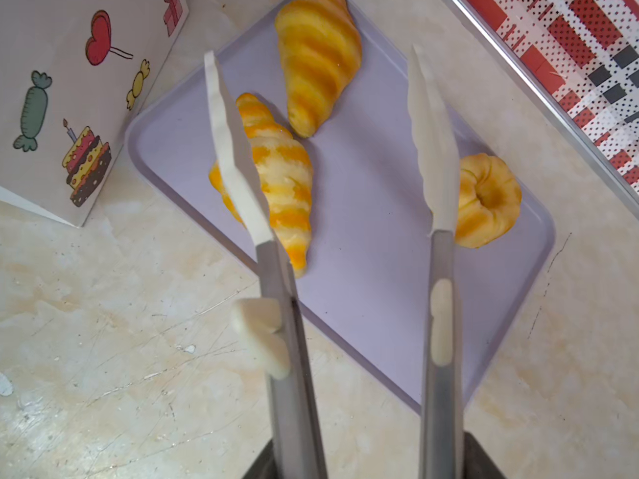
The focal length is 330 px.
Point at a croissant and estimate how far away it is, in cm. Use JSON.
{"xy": [320, 37], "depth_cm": 29.7}
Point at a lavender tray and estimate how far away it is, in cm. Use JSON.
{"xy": [362, 286], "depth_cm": 32.1}
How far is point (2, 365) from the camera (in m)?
0.233
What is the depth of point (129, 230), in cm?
26.9
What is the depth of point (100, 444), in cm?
24.4
